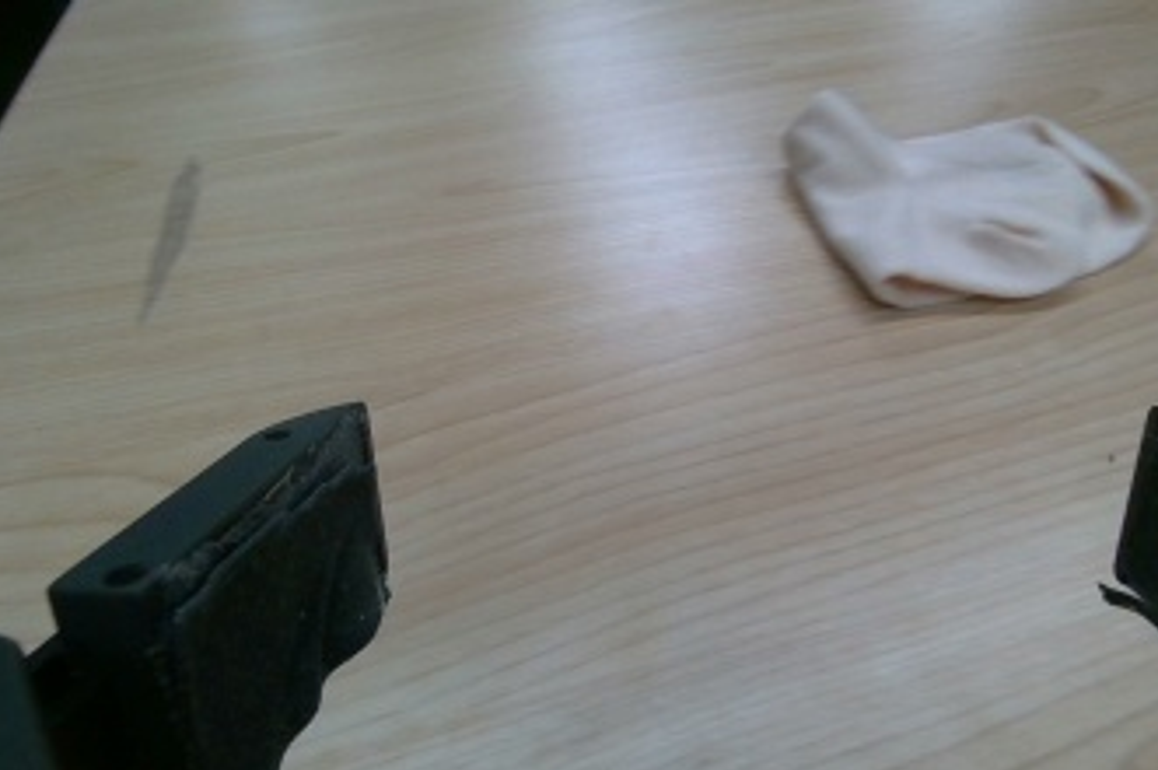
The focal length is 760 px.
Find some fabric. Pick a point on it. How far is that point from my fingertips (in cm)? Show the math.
Where the fingertips would meet: pixel (740, 463), depth ≈ 11.2 cm
Fabric: pixel (995, 211), depth ≈ 22.4 cm
Ahead = object depth − fingertip depth = 22.4 − 11.2 = 11.2 cm
Right of the fingertips ≈ 8.6 cm
Down from the fingertips ≈ -6.8 cm
Total distance = √(ahead² + right² + down²) = √(11.2² + 8.6² + (-6.8)²) = 15.7 cm
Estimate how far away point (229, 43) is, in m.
0.331
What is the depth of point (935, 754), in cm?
13.5
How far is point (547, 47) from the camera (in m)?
0.329
